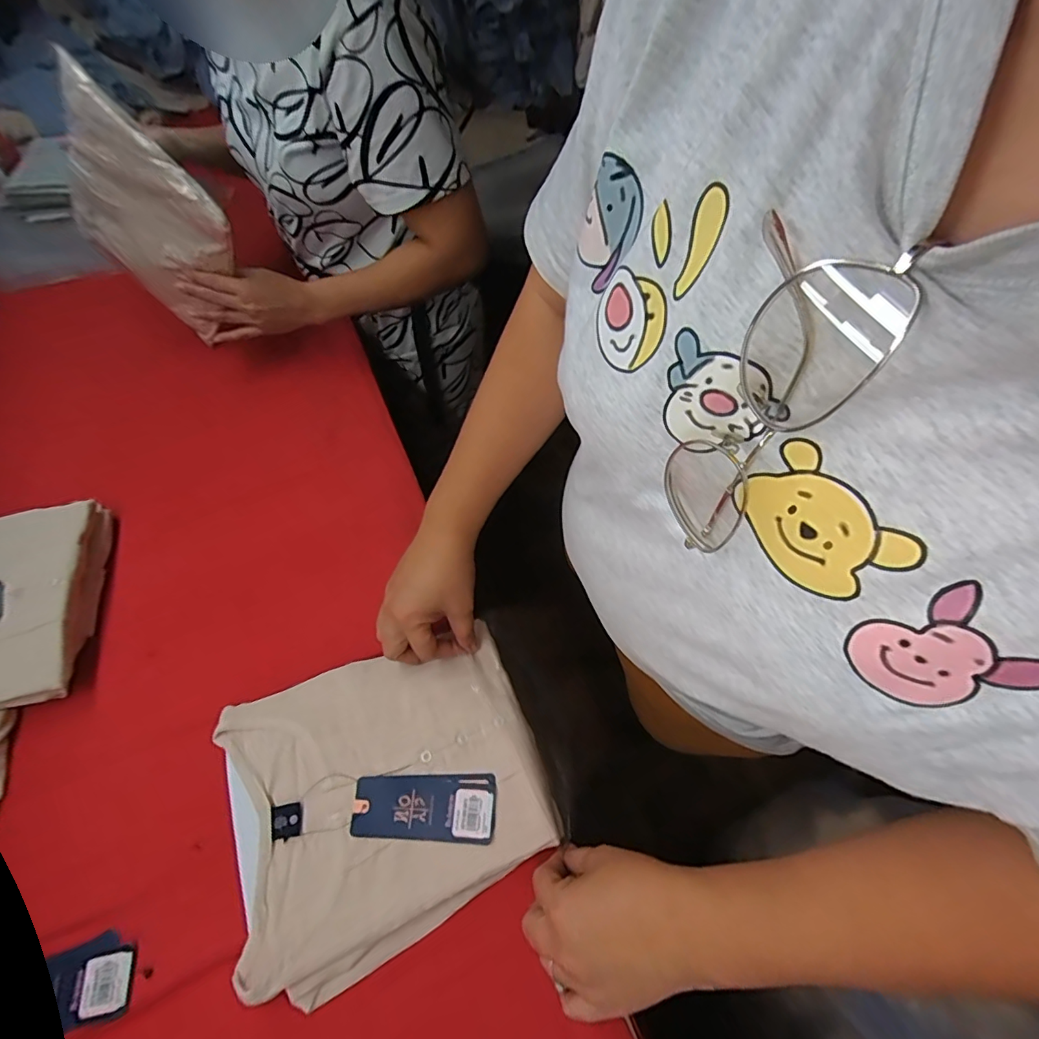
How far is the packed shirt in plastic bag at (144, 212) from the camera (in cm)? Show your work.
Edge pixels: (55, 46), (210, 342)
Real size ≈ 39.1 cm
Size in the image = √((210 − 55)² + (342 − 46)²) = 334 px
Focal length ≈ 480 px
Depth = focal length × real size ÷ size in the image = 480 × 39.1 ÷ 334 = 56.2 cm
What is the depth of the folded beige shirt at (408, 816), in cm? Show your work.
Edge pixels: (238, 870), (543, 762)
Real size ≈ 28.9 cm
Size in the image = √((543 − 238)² + (870 − 762)²) = 324 px
Depth = focal length × real size ÷ size in the image = 480 × 28.9 ÷ 324 = 42.8 cm
